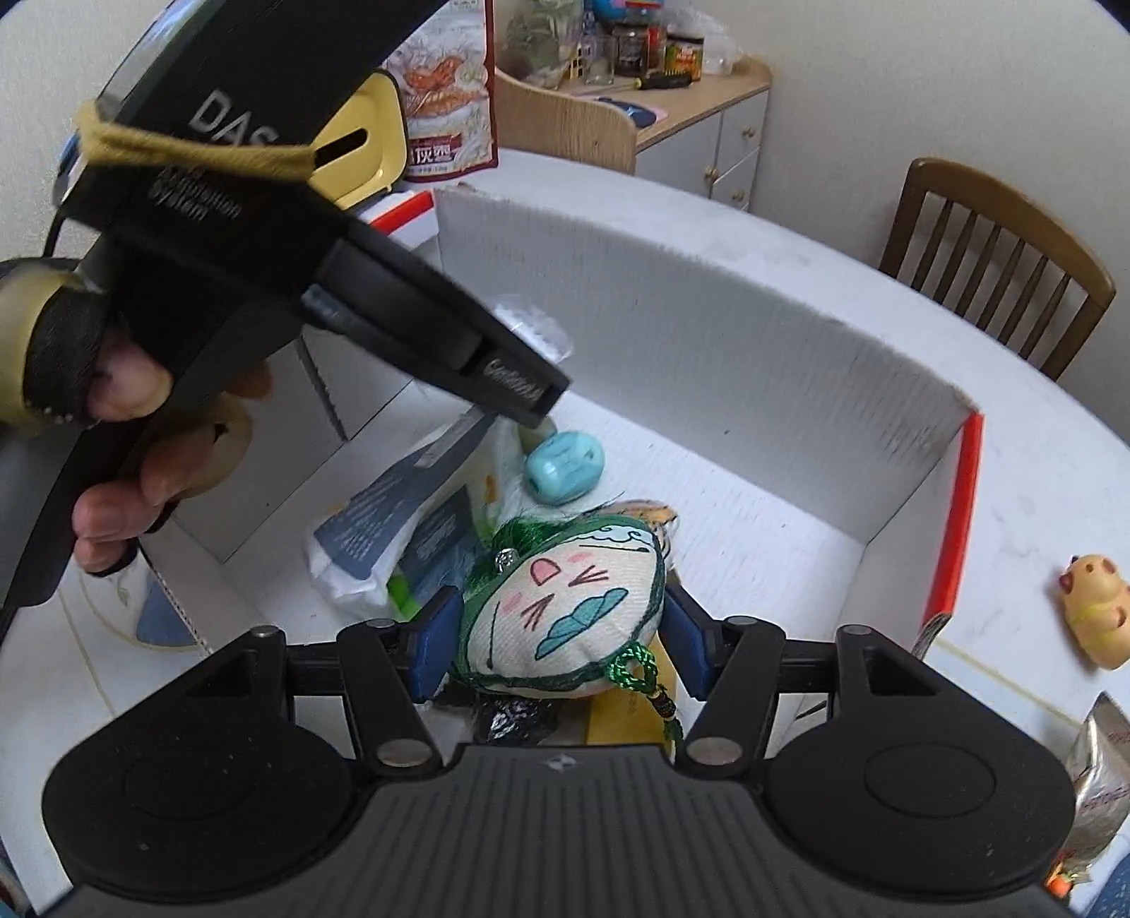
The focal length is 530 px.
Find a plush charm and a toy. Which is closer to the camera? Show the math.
Plush charm: at (563, 619), depth ≈ 11.6 cm
Toy: at (566, 467), depth ≈ 24.2 cm
Compare the depths: 11.6 < 24.2
Answer: plush charm
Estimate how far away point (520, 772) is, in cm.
5.4
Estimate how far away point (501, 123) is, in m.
0.51
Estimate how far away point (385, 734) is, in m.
0.06
